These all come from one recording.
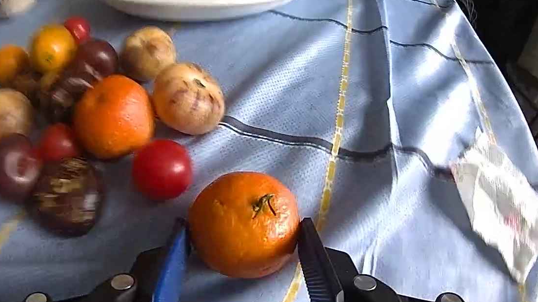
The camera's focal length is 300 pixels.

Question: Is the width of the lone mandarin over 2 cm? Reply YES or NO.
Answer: YES

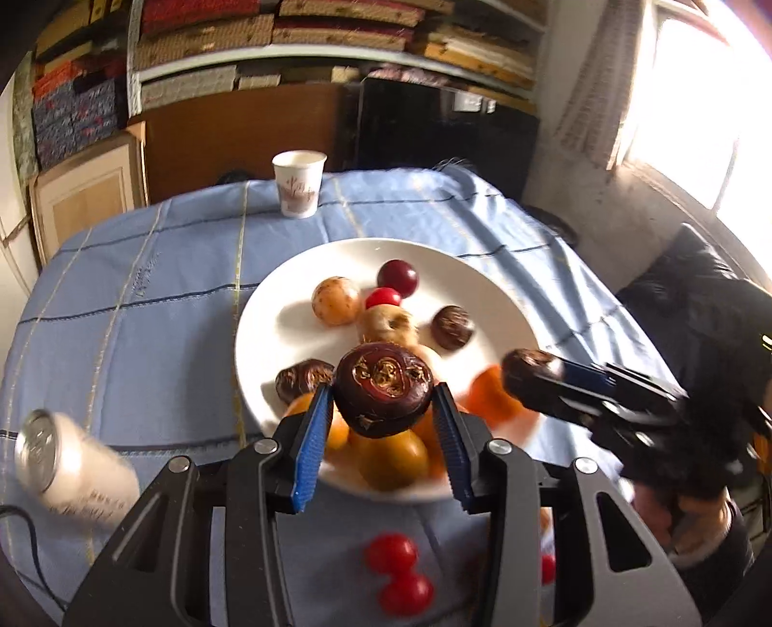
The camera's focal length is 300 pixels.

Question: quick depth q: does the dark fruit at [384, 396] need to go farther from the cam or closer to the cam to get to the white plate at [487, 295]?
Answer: farther

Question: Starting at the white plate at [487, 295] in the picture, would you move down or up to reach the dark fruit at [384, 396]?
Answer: down

